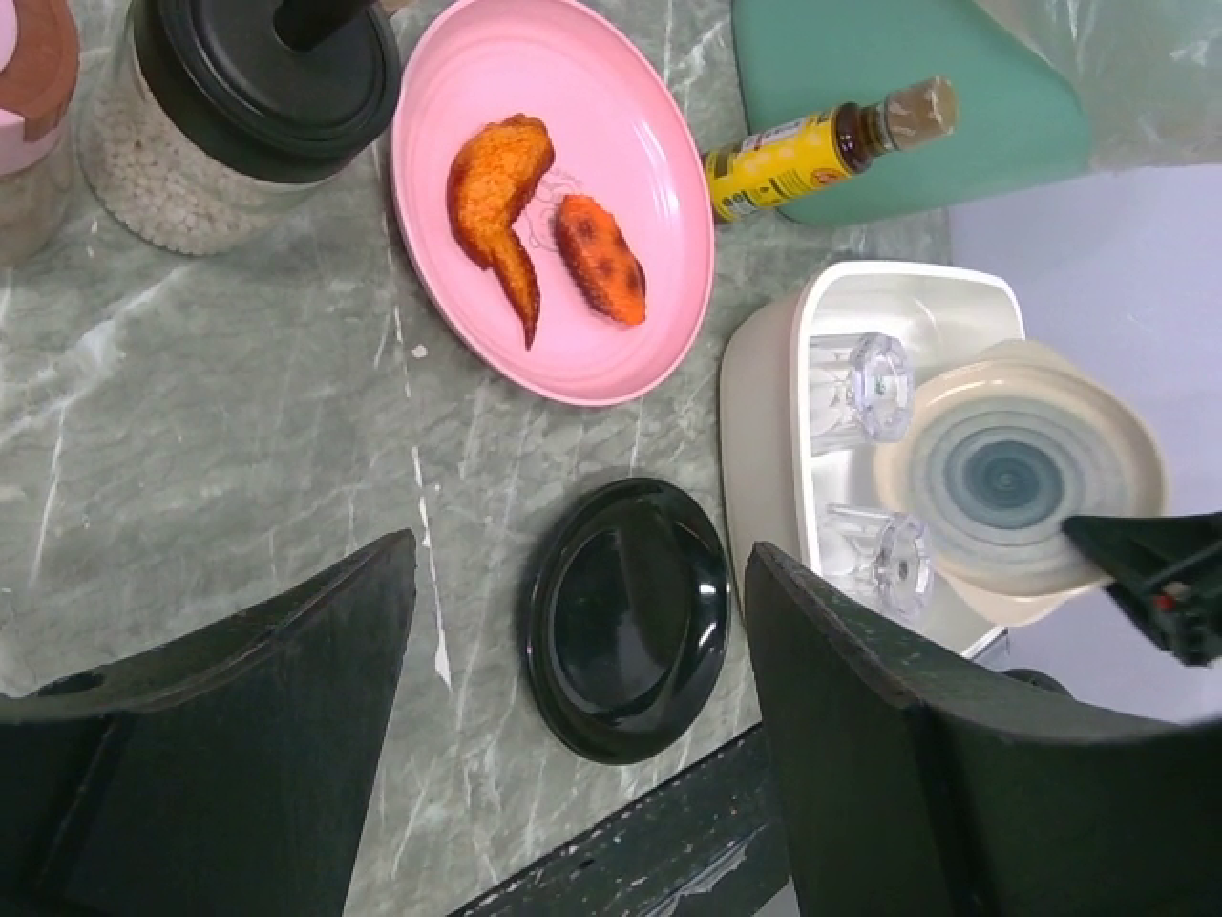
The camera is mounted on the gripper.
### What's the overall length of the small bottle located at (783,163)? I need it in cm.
About 13.6 cm.

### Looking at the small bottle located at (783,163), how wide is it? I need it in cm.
About 3.5 cm.

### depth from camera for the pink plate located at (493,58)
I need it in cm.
About 35.1 cm.

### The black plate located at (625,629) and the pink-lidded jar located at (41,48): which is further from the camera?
The black plate.

